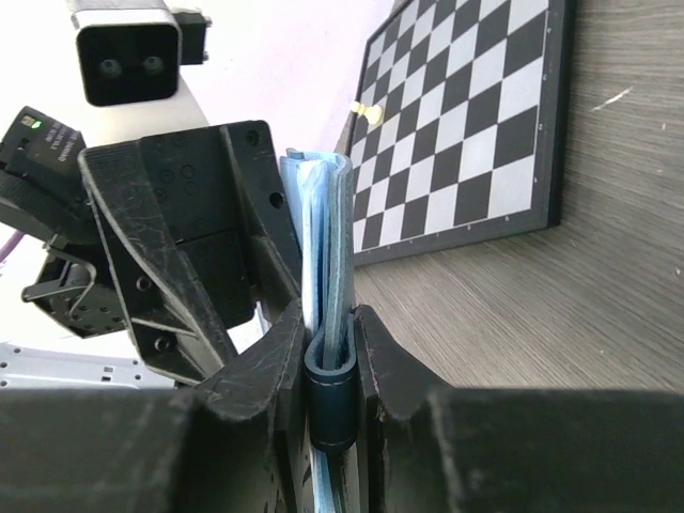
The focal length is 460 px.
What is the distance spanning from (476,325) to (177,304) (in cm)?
21.6

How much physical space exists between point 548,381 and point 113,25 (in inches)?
10.82

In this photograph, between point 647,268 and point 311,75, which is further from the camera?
point 311,75

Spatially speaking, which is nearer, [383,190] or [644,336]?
[644,336]

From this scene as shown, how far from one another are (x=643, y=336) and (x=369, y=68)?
465mm

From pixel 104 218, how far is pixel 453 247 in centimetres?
23.1

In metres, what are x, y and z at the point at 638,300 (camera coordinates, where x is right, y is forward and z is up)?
(0.146, 0.226, -0.022)

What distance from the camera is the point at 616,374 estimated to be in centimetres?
22.7

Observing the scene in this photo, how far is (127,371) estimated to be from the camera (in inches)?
18.88

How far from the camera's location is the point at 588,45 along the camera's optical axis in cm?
29.6

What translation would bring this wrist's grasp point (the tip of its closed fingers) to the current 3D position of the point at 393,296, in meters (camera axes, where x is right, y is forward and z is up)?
(0.052, 0.283, -0.020)

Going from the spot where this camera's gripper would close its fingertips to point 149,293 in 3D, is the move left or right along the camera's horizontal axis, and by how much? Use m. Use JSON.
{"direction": "left", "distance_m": 0.083}

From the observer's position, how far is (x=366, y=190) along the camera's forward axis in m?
0.494

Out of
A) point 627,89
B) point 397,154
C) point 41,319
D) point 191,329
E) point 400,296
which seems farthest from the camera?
point 397,154

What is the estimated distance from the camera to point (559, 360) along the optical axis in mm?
258

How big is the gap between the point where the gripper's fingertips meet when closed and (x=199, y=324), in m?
0.054

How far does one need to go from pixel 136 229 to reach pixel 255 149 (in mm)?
66

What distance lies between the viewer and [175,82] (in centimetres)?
21.9

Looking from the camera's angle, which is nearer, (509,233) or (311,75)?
(509,233)

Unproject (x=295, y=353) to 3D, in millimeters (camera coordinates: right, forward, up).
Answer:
(-10, 97, -20)

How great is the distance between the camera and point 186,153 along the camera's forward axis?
0.687ft

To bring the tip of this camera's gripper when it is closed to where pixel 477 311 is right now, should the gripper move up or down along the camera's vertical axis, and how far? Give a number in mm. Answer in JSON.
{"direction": "down", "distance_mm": 22}

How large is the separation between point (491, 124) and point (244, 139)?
0.643 ft

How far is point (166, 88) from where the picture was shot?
21.7cm

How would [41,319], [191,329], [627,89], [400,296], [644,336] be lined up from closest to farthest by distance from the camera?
1. [191,329]
2. [644,336]
3. [627,89]
4. [41,319]
5. [400,296]

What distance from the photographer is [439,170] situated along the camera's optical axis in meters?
0.376

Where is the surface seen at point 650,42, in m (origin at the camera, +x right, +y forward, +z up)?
(0.172, 0.256, 0.120)
